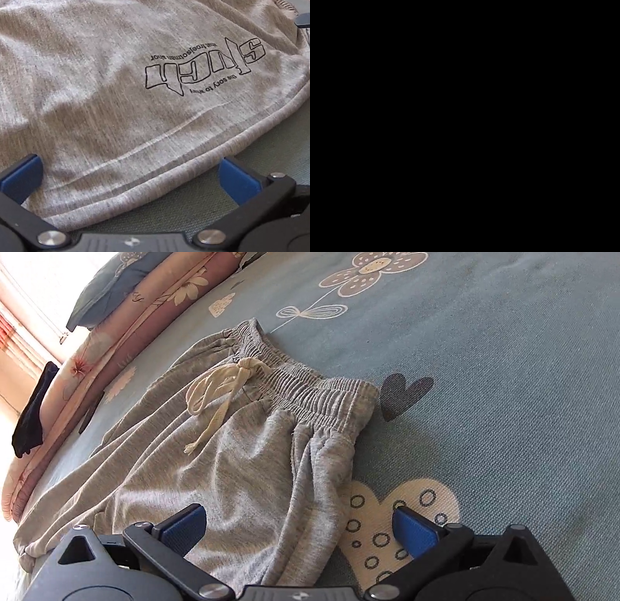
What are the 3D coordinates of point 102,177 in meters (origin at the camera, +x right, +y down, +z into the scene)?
(-0.029, 0.030, 0.151)

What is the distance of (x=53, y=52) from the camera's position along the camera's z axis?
19.6cm

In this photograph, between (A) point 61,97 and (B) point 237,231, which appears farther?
(A) point 61,97

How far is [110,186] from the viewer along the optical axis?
0.15 m

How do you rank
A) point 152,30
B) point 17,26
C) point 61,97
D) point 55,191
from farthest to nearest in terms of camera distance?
1. point 152,30
2. point 17,26
3. point 61,97
4. point 55,191

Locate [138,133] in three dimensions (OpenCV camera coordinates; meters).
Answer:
(-0.010, 0.005, 0.174)

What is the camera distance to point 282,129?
21.6cm

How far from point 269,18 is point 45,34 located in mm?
268

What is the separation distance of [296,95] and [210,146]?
0.378ft

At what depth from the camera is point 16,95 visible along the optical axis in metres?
0.16

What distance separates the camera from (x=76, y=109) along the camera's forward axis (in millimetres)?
167

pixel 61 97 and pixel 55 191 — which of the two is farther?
pixel 61 97

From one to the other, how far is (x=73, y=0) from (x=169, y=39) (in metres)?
0.10

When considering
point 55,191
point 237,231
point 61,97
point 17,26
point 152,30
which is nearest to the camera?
point 237,231

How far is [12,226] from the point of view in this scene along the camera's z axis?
64 millimetres

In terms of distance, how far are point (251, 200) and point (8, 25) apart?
0.22 metres

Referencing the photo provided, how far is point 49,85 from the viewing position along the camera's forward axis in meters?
0.17

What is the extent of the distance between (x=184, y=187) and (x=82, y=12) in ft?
0.56

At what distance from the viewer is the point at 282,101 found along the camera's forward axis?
0.22 metres

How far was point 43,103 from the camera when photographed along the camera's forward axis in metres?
0.16

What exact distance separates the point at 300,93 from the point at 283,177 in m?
0.17

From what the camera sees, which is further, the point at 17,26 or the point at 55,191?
the point at 17,26

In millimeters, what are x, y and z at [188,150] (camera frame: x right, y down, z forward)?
(21, 16, 173)
